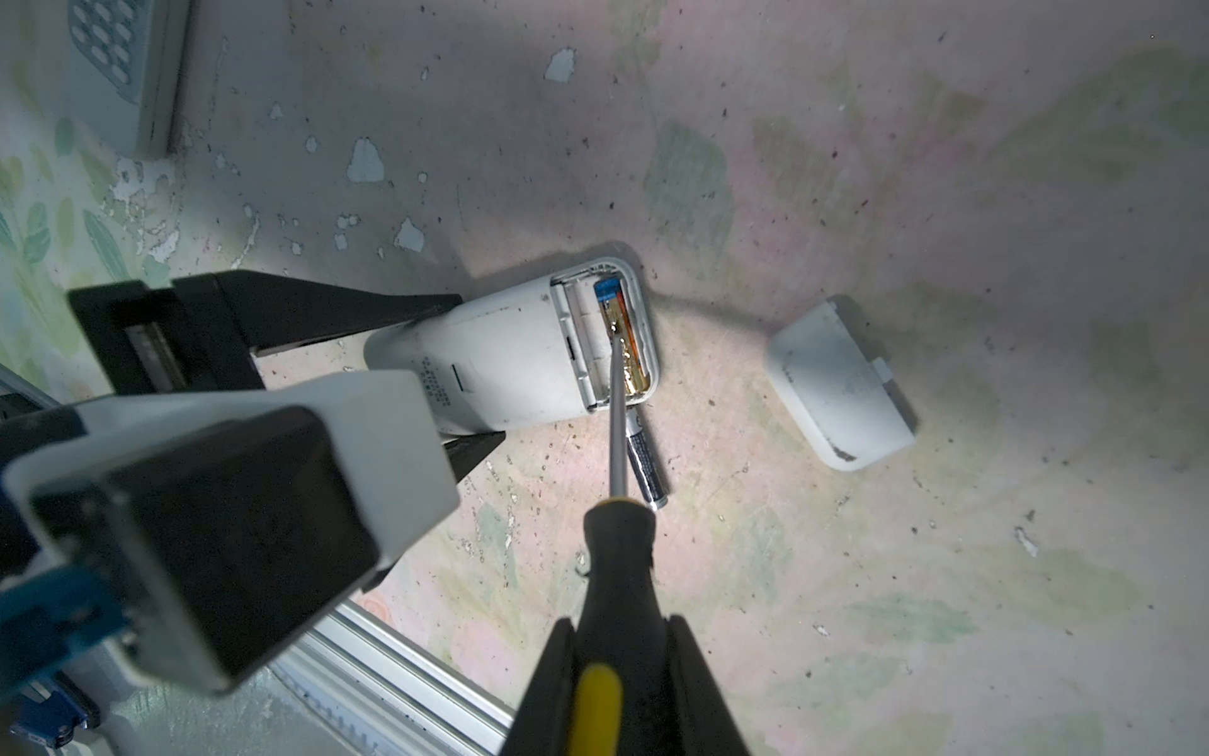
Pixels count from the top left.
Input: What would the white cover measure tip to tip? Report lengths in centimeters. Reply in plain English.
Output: It measures roughly 5.3 cm.
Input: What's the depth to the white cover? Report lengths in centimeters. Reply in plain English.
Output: Depth: 14.6 cm.
